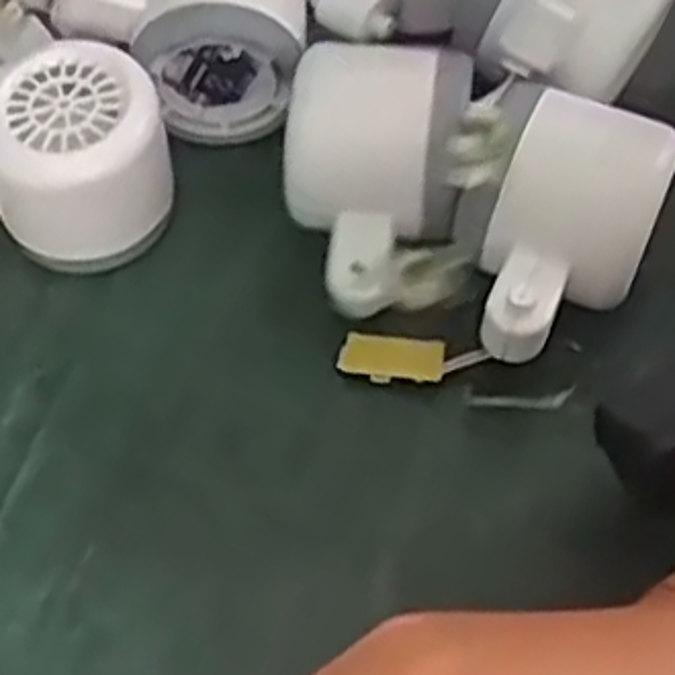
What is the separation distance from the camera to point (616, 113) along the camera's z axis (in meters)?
0.37

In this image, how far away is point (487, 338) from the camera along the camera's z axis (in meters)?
0.36

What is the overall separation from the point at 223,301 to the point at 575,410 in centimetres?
11.5

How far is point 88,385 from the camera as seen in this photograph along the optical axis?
385 millimetres

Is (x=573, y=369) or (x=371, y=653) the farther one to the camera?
(x=573, y=369)

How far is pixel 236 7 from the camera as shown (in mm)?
385

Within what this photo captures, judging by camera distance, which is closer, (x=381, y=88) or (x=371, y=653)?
(x=371, y=653)

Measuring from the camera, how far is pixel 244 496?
365mm

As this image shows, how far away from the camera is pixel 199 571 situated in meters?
0.35

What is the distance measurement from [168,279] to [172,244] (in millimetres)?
15

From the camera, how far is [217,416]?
1.237 ft

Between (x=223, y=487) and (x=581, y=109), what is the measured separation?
15.7 cm

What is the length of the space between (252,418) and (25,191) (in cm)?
9.9

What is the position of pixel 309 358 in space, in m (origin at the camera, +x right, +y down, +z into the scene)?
(-0.009, 0.007, 0.383)

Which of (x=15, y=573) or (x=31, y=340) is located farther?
(x=31, y=340)

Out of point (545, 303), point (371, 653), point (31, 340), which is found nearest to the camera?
point (371, 653)

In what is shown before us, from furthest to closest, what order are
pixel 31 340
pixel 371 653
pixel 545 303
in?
pixel 31 340 > pixel 545 303 > pixel 371 653

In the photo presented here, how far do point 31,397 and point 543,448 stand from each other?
15.9 cm

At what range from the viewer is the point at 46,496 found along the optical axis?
1.190 feet

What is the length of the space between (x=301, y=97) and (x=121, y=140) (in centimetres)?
5.6

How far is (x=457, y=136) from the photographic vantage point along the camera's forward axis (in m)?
0.36

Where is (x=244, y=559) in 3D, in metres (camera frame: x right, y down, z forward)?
(-0.027, 0.065, 0.357)

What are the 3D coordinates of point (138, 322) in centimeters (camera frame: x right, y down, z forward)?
(-6.5, -0.5, 39.7)
